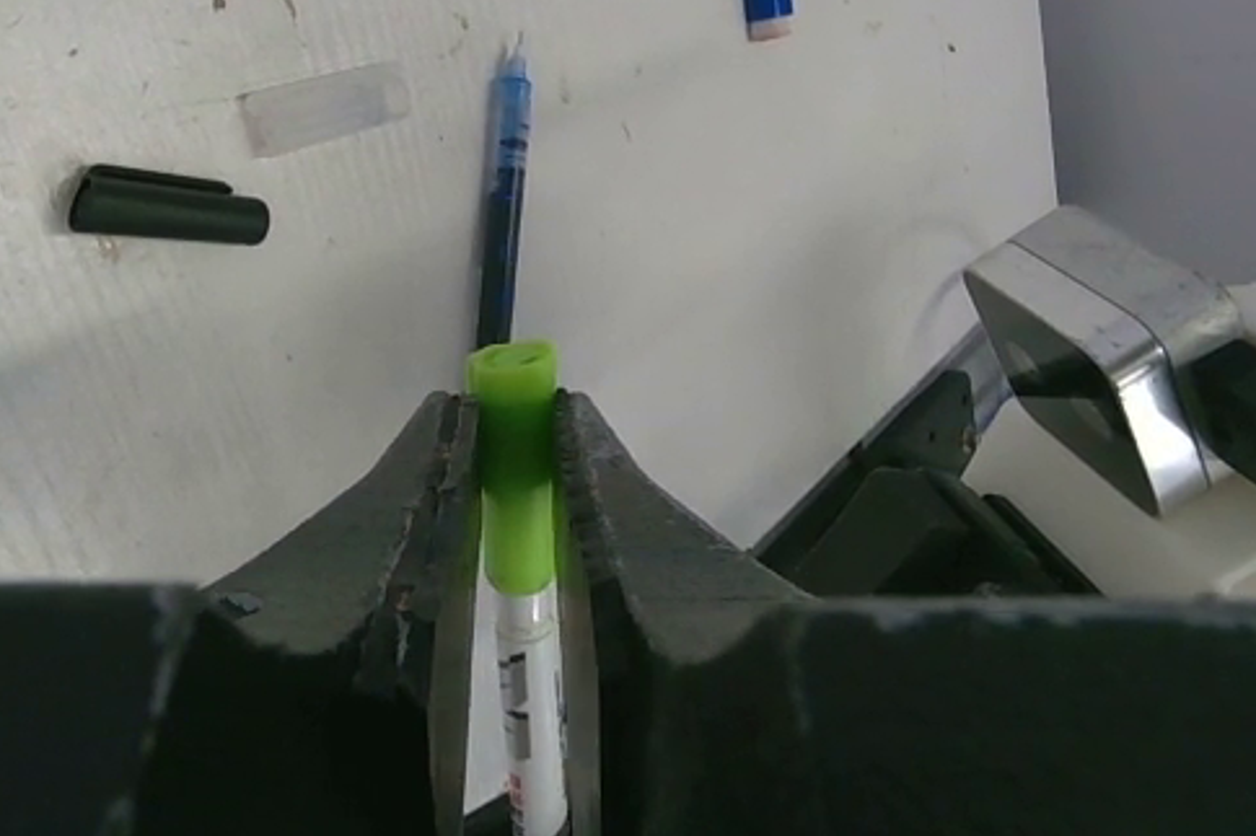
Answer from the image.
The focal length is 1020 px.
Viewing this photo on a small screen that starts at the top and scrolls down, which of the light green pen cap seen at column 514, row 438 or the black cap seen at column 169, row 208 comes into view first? the black cap
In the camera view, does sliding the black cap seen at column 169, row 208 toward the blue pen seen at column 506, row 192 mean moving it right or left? right
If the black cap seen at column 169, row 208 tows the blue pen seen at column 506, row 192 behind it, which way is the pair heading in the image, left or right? left
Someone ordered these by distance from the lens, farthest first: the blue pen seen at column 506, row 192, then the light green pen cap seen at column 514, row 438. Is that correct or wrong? correct
